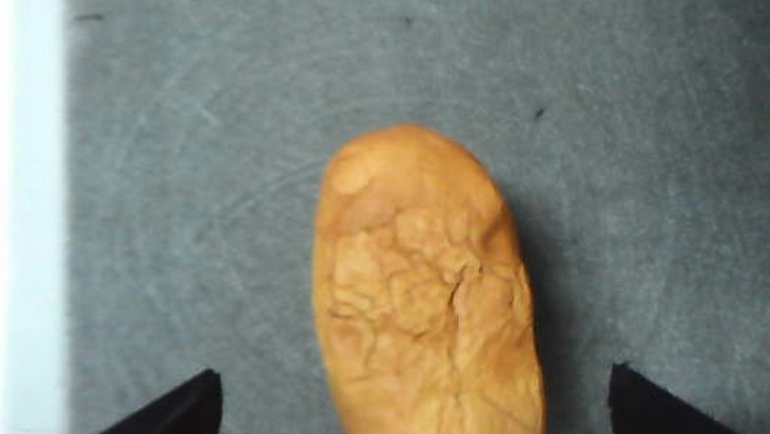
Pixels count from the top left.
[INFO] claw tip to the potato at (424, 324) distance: 2.3 cm
